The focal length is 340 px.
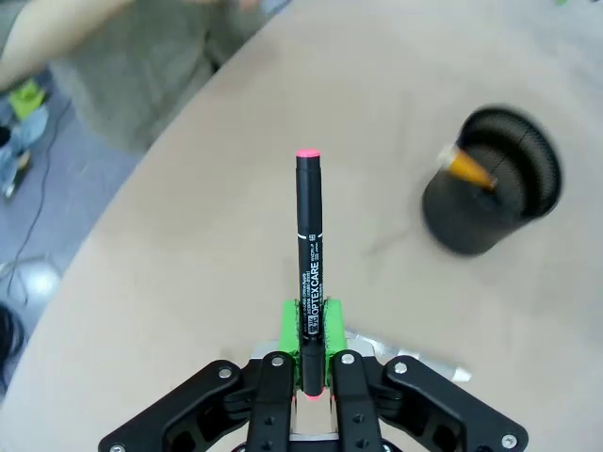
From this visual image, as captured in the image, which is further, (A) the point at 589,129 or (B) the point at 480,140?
(A) the point at 589,129

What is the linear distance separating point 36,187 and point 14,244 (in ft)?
1.00

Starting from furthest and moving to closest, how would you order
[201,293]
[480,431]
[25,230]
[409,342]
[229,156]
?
1. [25,230]
2. [229,156]
3. [201,293]
4. [409,342]
5. [480,431]

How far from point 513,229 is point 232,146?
0.25 m

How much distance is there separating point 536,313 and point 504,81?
9.55 inches

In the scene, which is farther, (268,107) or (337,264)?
(268,107)

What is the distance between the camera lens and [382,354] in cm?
24.5

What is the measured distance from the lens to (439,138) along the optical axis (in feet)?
0.96

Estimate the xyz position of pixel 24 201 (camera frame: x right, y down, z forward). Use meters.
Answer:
(-1.402, -0.150, 1.322)

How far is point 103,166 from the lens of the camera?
132.5 centimetres

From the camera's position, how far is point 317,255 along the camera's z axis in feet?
0.41

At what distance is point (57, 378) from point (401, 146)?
412 mm

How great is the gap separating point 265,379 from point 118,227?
0.27 m

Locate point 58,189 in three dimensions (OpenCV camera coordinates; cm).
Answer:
(-114.0, -19.2, 131.5)

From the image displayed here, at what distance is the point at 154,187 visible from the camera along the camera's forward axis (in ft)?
1.01

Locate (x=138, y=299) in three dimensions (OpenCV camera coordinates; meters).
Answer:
(-0.148, 0.063, 0.281)

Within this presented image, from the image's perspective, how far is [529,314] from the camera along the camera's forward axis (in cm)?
24.4

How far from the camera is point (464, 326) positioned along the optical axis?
0.817 feet

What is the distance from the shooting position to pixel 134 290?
0.930ft

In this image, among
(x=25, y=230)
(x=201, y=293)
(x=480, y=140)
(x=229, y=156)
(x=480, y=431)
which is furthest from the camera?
(x=25, y=230)

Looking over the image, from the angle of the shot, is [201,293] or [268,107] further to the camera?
[268,107]

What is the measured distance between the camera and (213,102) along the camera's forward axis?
32.7 cm

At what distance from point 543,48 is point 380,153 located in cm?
28.8
